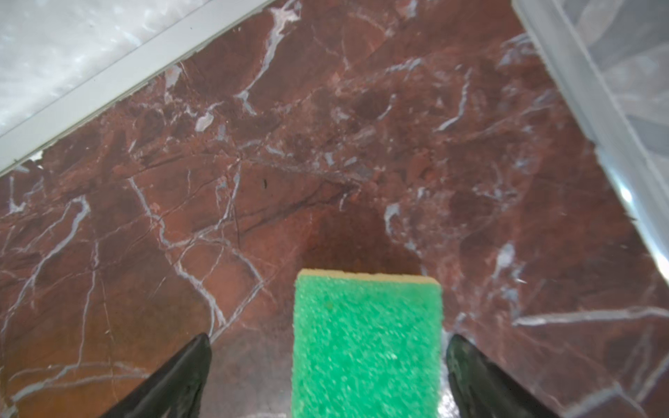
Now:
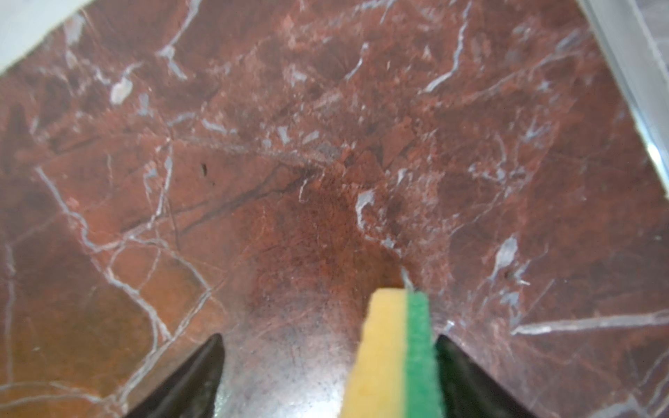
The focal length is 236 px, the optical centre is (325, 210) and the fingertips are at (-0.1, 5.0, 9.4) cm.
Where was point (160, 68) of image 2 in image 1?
[236, 107]
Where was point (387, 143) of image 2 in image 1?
[409, 167]
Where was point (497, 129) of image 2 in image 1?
[494, 159]
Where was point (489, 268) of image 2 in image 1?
[492, 268]
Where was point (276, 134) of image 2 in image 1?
[323, 158]
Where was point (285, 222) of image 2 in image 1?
[328, 227]
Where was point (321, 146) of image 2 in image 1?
[358, 168]
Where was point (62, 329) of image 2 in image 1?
[132, 314]
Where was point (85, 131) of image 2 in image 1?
[172, 151]
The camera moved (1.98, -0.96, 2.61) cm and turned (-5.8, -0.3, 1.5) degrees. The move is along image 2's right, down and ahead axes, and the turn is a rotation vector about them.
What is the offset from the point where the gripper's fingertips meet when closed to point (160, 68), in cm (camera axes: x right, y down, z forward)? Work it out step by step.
Match in image 1: (236, 107)
Lens distortion: small
With the camera's turn undone = (236, 107) rotated by (5.8, 0.3, -1.5) degrees = (230, 80)
Parallax in x = 230 - 160 = 70 px
Pixels from centre = 230 - 325 = -95 px
Depth = (focal length × move right - pixels from centre × move ahead) / parallax = (236 × 1.98 - (-95) × 2.61) / 70 = (467.28 - (-247.95)) / 70 = 715.23 / 70 = 10.2 cm
Right of the camera ≈ -7.1 cm
Down from the camera ≈ -5.8 cm
Offset = (right, down, depth) - fingertips = (-7.1, -5.8, 10.2) - (-0.1, 5.0, 9.4) = (-7.0, -10.8, 0.8) cm
Between the fingers? no
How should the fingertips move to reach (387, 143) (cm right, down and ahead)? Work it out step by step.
Match in image 1: (409, 167)
Lens distortion: small
With the camera's turn undone = (409, 167) rotated by (5.8, 0.3, -1.5) degrees = (411, 139)
Parallax in x = 411 - 387 = 24 px
Pixels from centre = 411 - 325 = 86 px
Depth = (focal length × move right - pixels from centre × move ahead) / parallax = (236 × 1.98 - 86 × 2.61) / 24 = (467.28 - 224.46) / 24 = 242.82 / 24 = 10.1 cm
Right of the camera ≈ 2.6 cm
Down from the camera ≈ -2.7 cm
Offset = (right, down, depth) - fingertips = (2.6, -2.7, 10.1) - (-0.1, 5.0, 9.4) = (2.7, -7.7, 0.7) cm
Between the fingers? no
